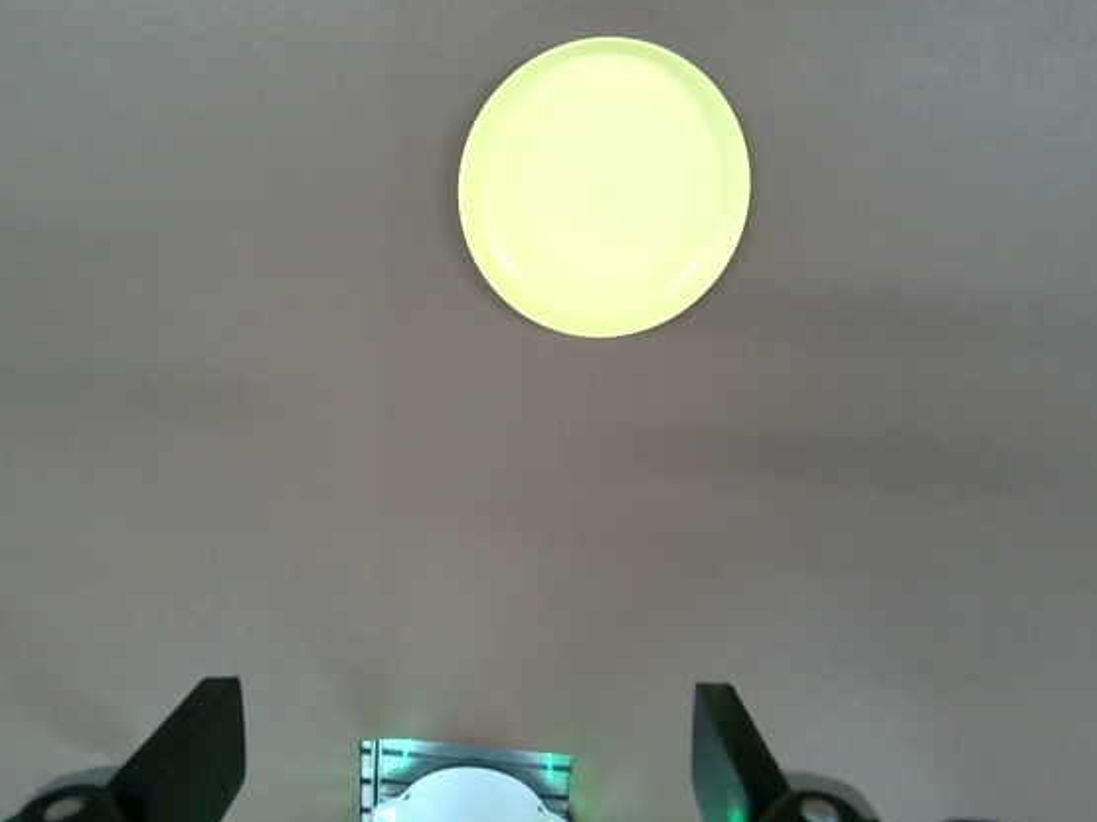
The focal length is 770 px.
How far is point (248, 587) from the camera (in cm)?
63.3
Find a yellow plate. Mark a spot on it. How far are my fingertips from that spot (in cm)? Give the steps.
Where the fingertips would meet: pixel (476, 702), depth ≈ 16.4 cm
Yellow plate: pixel (603, 164), depth ≈ 49.1 cm
Forward = object depth - fingertip depth = 49.1 - 16.4 = 32.7 cm
Right of the fingertips ≈ 6.0 cm
Down from the fingertips ≈ -22.6 cm
Distance = √(forward² + right² + down²) = √(32.7² + 6.0² + (-22.6)²) = 40.2 cm
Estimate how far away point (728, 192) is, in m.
0.492
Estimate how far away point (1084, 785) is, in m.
0.696
